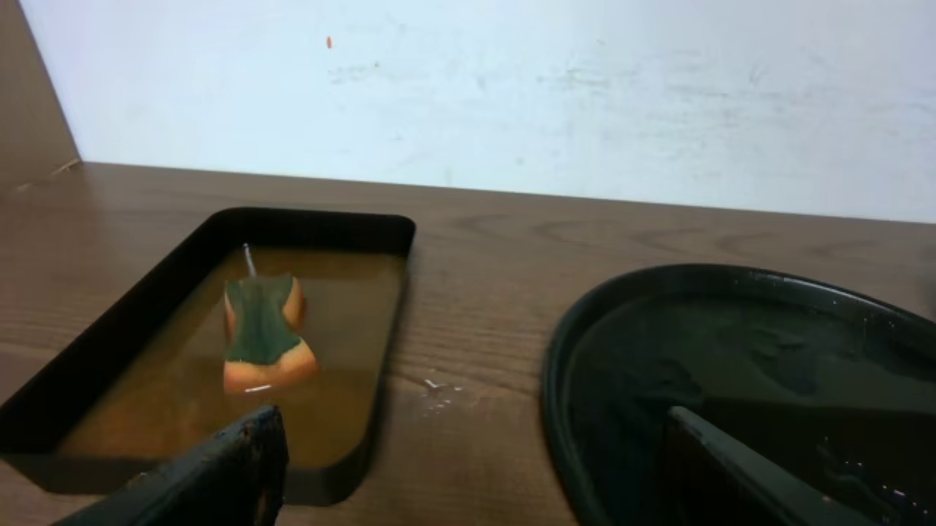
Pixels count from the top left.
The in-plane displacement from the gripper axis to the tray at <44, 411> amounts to 23 centimeters to the left and 11 centimeters down.
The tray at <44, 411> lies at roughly 26 centimeters from the camera.
